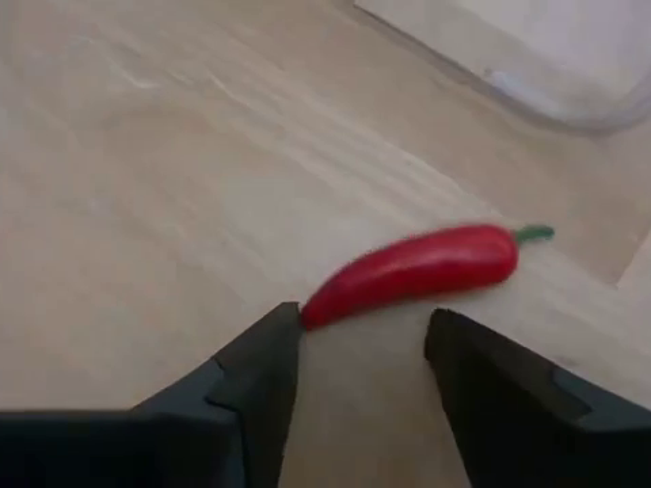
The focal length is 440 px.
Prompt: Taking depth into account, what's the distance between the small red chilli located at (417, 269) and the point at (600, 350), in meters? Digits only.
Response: 0.052

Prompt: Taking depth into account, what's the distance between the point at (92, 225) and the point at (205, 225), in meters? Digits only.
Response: 0.032

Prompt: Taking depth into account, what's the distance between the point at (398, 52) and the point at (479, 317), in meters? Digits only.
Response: 0.079

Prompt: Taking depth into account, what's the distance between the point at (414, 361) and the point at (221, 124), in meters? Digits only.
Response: 0.084

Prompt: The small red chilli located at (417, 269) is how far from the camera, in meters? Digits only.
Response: 0.101

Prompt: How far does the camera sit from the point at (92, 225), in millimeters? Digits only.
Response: 122

